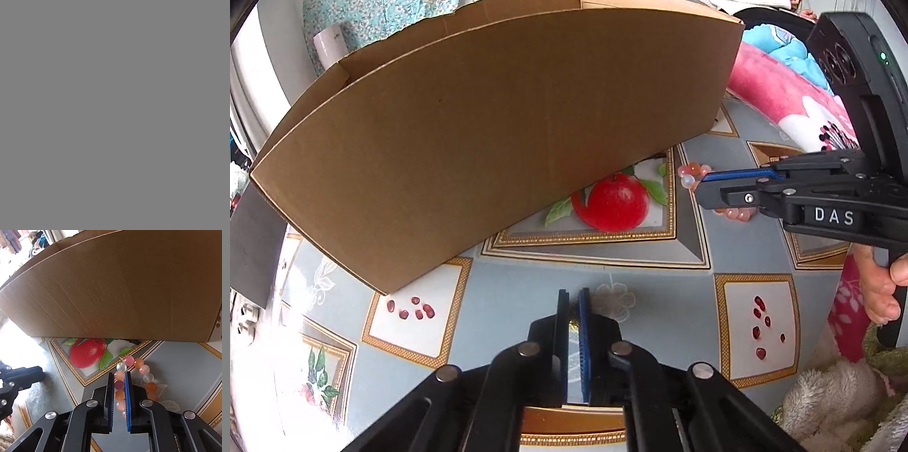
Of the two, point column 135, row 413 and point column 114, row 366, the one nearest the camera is point column 135, row 413.
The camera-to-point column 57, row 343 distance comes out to 21 centimetres.
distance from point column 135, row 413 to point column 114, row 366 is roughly 9 centimetres
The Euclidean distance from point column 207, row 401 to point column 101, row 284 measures 14 centimetres.
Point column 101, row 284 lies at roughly 10 centimetres from the camera.
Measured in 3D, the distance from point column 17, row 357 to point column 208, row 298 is 33 centimetres.
